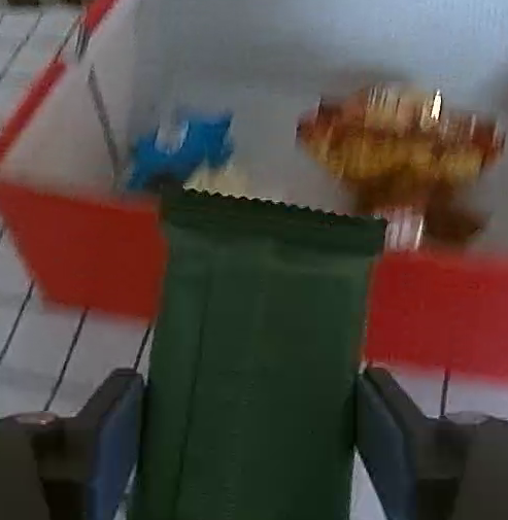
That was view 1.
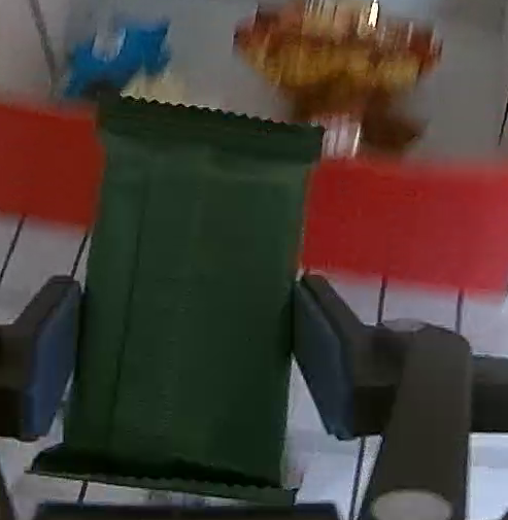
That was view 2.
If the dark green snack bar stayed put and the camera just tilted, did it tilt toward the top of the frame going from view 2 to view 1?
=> yes
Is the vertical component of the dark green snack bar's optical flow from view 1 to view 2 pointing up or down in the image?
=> up
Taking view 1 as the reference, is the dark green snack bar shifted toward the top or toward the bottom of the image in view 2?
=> toward the top
